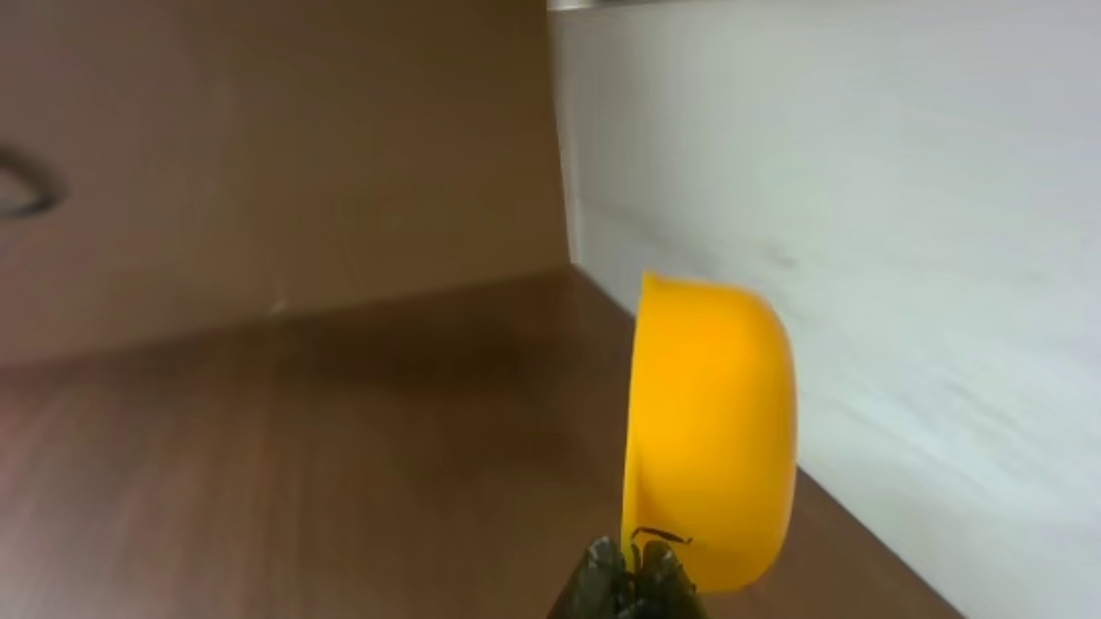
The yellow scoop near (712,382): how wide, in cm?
Roughly 2.6 centimetres.
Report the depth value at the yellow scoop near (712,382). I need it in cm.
About 10.3 centimetres.
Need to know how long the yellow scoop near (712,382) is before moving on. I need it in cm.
I'd guess 4.9 centimetres.
